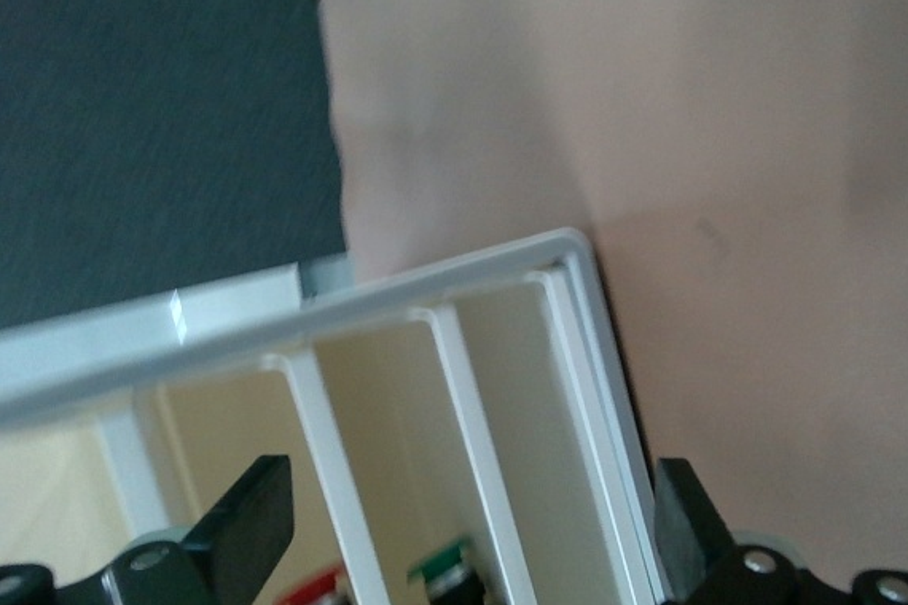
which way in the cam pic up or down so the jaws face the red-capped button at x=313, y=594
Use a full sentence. The gripper, to aim squarely at the red-capped button at x=313, y=594, must move in the image down.
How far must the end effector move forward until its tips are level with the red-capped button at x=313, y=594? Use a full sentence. To be level with the red-capped button at x=313, y=594, the gripper must still advance 10.7 cm.
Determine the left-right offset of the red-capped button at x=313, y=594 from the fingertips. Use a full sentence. The lateral move that lines the hand up with the red-capped button at x=313, y=594 is 8.1 cm to the left.
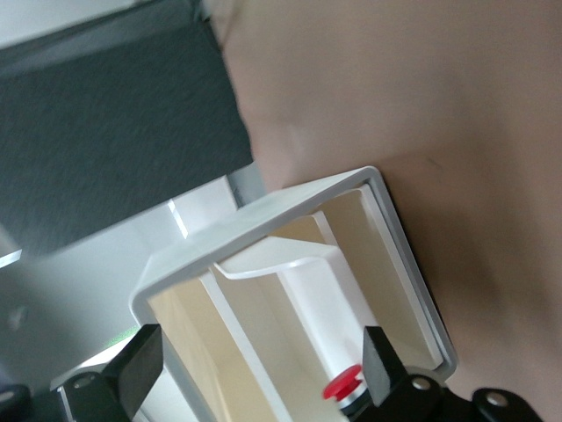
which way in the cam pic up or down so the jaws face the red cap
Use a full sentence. The gripper, to aim squarely at the red cap, must move in the image down.
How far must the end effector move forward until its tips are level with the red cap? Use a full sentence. To be level with the red cap, the gripper must still advance 9.2 cm.
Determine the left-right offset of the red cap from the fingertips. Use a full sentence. The lateral move that lines the hand up with the red cap is 5.6 cm to the right.
